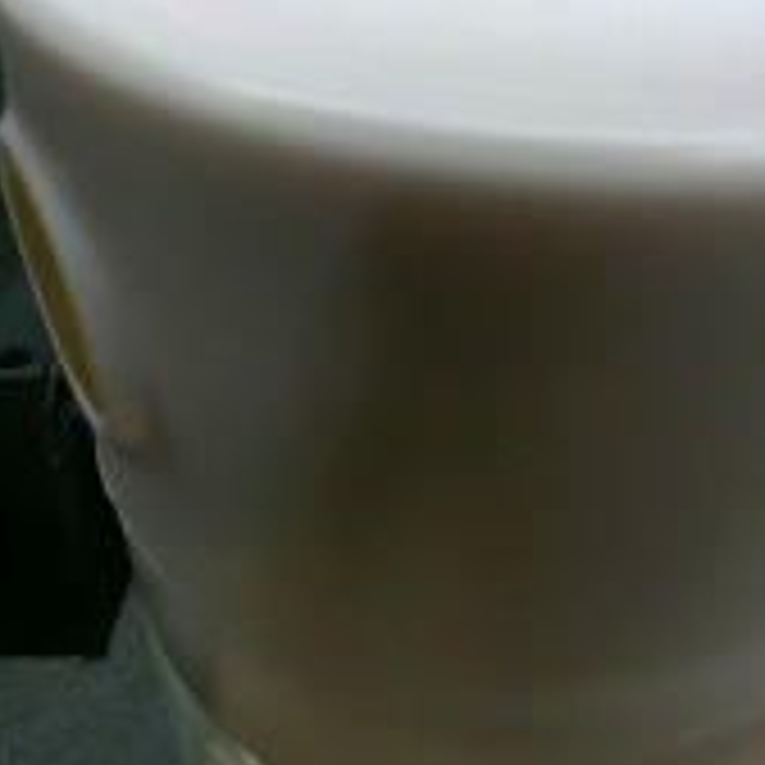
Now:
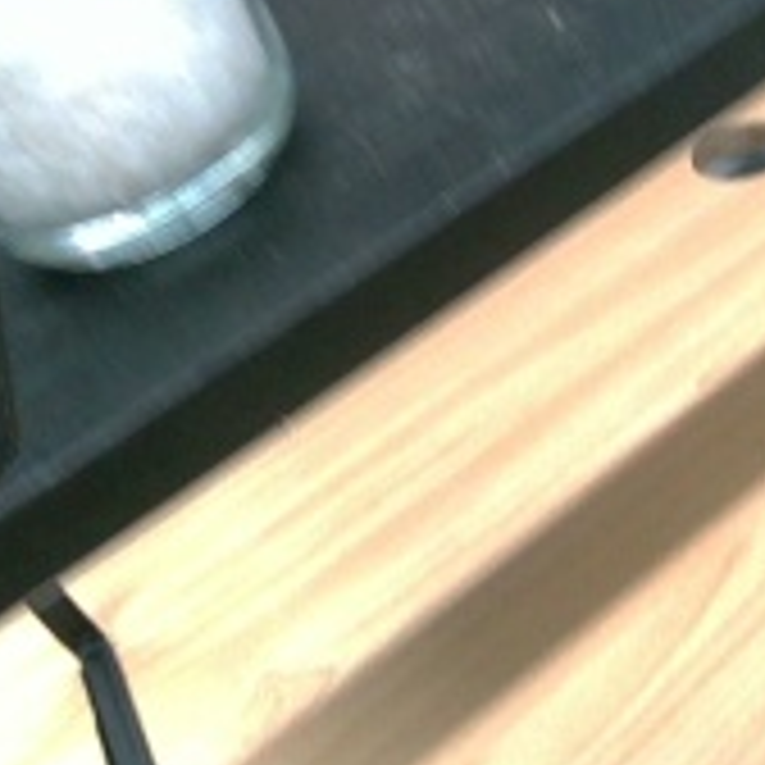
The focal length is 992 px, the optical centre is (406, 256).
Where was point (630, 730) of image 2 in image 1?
out of view
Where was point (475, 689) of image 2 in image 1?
out of view
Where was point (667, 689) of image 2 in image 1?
out of view
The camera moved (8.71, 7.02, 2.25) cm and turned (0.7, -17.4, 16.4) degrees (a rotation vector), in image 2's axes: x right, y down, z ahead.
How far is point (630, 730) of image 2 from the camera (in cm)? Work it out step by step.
In image 1: out of view, so can't triangulate
Estimated depth ~ 25.2 cm
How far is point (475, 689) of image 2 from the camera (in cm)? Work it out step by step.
In image 1: out of view, so can't triangulate
Estimated depth ~ 27.6 cm
